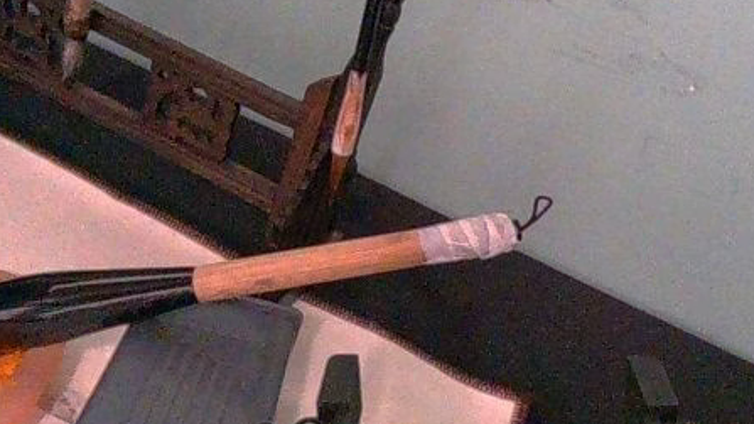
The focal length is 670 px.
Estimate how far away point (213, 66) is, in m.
0.307
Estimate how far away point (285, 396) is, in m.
0.294
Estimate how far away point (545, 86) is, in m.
0.435
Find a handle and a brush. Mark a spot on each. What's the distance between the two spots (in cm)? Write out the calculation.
Handle: pixel (476, 237), depth ≈ 23.3 cm
Brush: pixel (49, 308), depth ≈ 20.6 cm
Difference in the image plane ≈ 13.5 cm
Depth difference = 23.3 − 20.6 = 2.7 cm
Straight-line distance = √(difference in the image plane² + depth difference²) = √(13.5² + 2.7²) = 13.8 cm
